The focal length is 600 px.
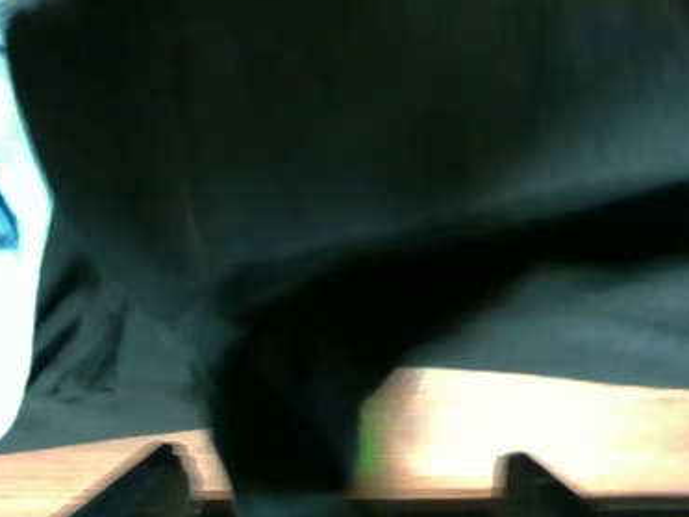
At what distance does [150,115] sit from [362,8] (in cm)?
4.2

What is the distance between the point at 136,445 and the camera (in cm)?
28.1

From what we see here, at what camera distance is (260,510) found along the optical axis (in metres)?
0.182

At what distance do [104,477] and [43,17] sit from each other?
28.6 cm

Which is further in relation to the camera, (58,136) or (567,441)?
(567,441)

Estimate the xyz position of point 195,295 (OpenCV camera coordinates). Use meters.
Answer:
(-0.038, 0.009, 0.152)

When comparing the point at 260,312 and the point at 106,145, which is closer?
the point at 106,145

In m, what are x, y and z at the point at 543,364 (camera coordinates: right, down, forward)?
(0.064, 0.034, 0.193)

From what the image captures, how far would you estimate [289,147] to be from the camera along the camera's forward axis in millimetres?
117

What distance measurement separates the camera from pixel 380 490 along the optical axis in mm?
346

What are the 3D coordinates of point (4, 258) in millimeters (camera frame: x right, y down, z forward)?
(-78, 0, 138)

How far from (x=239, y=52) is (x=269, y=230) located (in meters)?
0.043

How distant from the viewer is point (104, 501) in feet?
0.234

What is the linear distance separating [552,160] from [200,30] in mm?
71

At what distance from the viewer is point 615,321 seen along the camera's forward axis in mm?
173

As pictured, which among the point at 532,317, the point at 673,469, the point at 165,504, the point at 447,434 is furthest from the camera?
the point at 673,469

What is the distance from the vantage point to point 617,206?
0.450 ft

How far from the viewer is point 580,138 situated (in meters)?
0.117

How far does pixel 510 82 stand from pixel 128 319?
4.91 inches

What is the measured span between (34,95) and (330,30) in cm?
5.2

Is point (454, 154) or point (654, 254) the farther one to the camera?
point (654, 254)

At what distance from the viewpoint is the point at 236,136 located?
0.114 meters

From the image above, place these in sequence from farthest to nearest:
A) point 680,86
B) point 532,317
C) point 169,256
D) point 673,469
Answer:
point 673,469 → point 532,317 → point 169,256 → point 680,86
